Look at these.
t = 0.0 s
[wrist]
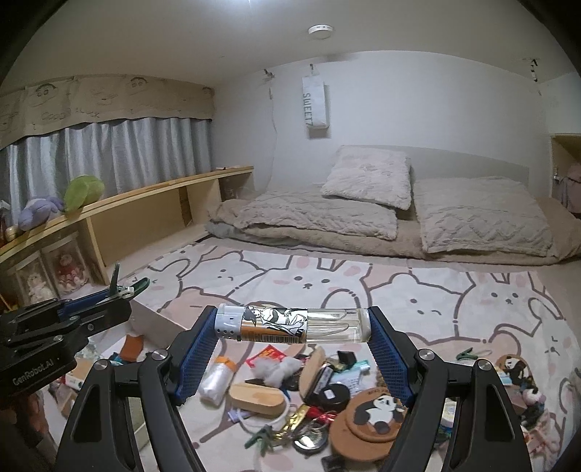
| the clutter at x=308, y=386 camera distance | 29.4 cm |
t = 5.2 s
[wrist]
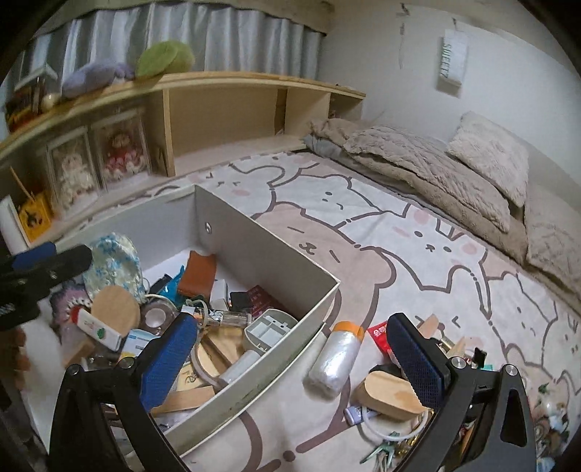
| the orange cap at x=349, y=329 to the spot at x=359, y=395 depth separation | 5.6 cm |
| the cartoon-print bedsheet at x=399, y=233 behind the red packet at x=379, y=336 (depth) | 21.9 cm |
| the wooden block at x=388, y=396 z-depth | 17.2 cm |
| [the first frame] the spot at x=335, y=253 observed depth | 81.4 cm |
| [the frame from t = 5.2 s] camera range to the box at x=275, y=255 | 25.0 cm |
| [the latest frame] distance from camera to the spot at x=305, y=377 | 22.4 cm |
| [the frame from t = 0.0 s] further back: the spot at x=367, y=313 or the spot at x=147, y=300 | the spot at x=147, y=300 |
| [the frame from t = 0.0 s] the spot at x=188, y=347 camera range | 7.1 cm |
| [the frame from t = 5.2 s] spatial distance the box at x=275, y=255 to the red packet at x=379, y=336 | 18.7 cm |
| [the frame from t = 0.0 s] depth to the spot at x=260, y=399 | 25.9 cm |
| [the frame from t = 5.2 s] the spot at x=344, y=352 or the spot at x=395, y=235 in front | the spot at x=344, y=352 |
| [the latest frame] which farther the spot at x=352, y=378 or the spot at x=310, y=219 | the spot at x=310, y=219 |
